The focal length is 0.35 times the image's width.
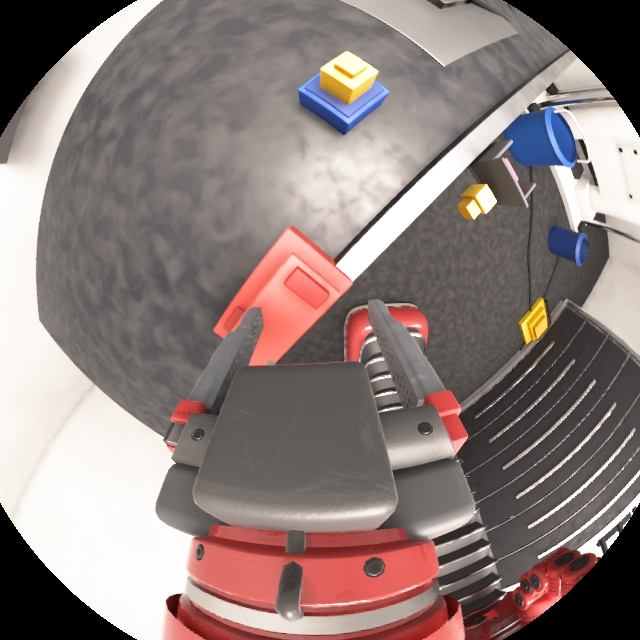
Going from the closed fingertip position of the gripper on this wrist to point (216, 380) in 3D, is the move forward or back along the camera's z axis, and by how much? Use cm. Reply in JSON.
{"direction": "back", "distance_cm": 7.7}

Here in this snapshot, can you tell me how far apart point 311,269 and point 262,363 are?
0.11 metres

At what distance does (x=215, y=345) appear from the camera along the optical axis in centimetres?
32.6

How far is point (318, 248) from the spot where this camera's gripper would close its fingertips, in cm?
10.9

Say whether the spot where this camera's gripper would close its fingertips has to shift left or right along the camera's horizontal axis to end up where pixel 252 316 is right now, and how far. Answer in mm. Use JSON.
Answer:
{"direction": "left", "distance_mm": 43}

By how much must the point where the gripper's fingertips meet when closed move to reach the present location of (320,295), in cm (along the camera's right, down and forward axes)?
(0.4, -1.4, 1.0)

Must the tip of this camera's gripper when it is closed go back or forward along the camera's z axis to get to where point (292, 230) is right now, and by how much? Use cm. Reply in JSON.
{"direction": "forward", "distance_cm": 4.5}

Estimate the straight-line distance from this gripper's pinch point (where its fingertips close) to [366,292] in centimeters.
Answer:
109.0

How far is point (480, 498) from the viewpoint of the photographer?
0.95m

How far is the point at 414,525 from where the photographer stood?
2.9 cm

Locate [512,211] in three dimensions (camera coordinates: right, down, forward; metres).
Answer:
(1.263, -0.712, 0.942)

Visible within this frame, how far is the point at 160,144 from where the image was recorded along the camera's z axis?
0.584ft

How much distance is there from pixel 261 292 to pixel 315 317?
53mm

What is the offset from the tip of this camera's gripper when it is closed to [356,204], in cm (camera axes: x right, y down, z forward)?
(4.7, -13.2, 6.8)

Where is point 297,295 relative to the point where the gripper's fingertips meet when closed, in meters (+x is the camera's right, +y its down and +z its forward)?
(-0.015, -0.016, 0.020)

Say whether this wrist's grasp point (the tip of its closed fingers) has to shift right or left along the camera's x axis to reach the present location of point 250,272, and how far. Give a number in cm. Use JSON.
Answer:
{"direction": "left", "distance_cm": 8.6}

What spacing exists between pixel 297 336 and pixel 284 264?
0.07 m

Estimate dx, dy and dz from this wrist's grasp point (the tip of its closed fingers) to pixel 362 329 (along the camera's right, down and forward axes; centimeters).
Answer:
(21.0, 5.1, 89.3)

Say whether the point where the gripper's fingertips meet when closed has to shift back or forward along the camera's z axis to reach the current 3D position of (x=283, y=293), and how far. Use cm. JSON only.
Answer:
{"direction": "forward", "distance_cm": 1.9}

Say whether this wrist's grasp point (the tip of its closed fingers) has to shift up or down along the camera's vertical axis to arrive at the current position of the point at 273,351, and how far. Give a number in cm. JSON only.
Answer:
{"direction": "down", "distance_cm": 3.6}
